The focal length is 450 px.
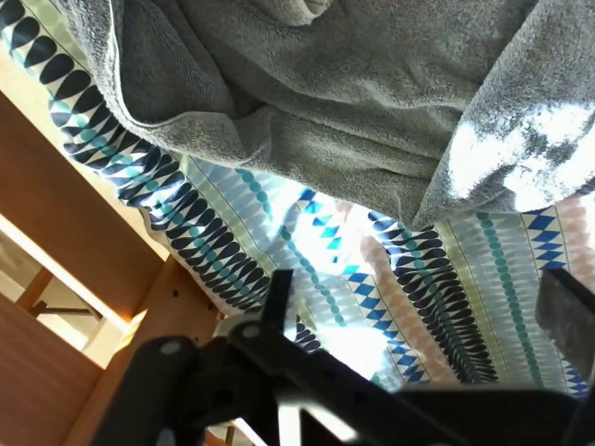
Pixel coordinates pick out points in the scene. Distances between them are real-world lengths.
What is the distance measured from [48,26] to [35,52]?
0.094ft

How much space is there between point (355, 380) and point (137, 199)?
22.83 inches

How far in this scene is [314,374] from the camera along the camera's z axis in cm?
9.1

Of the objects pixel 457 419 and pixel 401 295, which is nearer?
pixel 457 419

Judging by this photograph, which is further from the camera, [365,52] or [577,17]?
[365,52]

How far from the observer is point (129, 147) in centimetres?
54.3

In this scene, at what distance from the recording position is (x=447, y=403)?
0.295 feet

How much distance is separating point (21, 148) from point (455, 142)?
551 millimetres

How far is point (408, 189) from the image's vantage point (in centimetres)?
58.5

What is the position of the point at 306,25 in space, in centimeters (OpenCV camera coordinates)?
(0.9, -17.9, 41.4)

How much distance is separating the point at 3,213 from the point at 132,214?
0.18 m

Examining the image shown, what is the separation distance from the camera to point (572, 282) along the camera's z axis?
137 millimetres

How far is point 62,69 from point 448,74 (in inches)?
15.06

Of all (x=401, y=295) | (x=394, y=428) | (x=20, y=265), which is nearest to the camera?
(x=394, y=428)

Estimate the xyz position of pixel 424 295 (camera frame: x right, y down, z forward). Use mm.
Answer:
(210, 120, 733)

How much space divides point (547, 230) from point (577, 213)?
46mm

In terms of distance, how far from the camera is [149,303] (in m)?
0.72

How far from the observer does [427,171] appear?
1.852ft

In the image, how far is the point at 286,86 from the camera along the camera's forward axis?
1.561ft

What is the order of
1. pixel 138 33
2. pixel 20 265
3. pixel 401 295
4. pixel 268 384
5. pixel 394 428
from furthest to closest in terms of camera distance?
pixel 20 265
pixel 401 295
pixel 138 33
pixel 268 384
pixel 394 428

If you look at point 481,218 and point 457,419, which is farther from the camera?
point 481,218

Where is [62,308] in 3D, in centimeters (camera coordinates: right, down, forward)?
(-83.6, 30.8, 170.1)

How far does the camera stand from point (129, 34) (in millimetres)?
340
